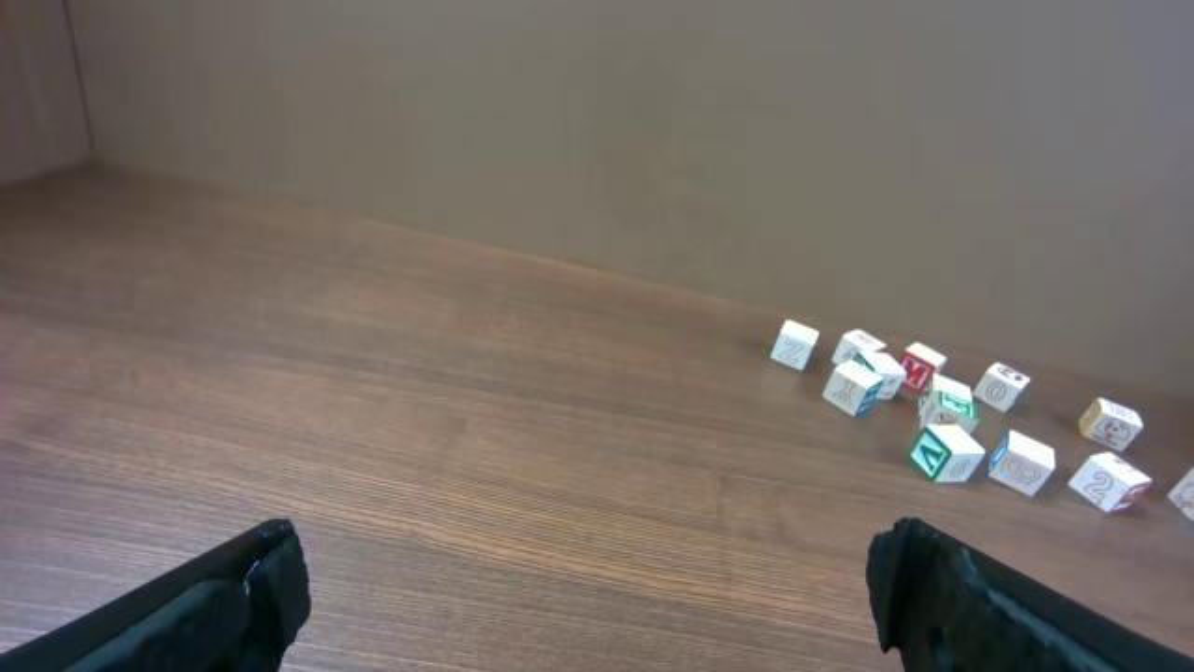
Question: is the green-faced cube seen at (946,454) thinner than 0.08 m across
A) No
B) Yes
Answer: B)

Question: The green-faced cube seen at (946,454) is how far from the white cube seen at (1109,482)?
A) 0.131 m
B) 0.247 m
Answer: A)

